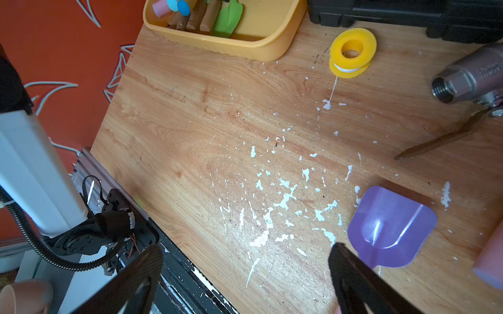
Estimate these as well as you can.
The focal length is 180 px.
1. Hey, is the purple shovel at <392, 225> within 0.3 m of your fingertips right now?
Yes
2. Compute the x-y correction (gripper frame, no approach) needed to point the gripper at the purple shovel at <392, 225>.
Right: 0.182 m, down: 0.086 m
